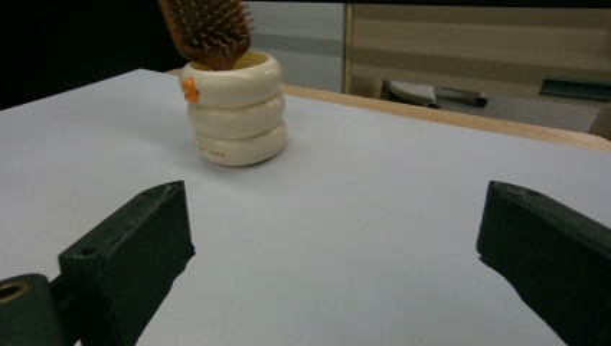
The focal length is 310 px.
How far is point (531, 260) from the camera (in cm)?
7.6
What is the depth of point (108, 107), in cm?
48.8
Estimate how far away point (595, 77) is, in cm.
109.0
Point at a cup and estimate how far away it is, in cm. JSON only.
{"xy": [234, 116], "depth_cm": 29.7}
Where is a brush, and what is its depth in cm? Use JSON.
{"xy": [209, 29], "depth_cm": 29.9}
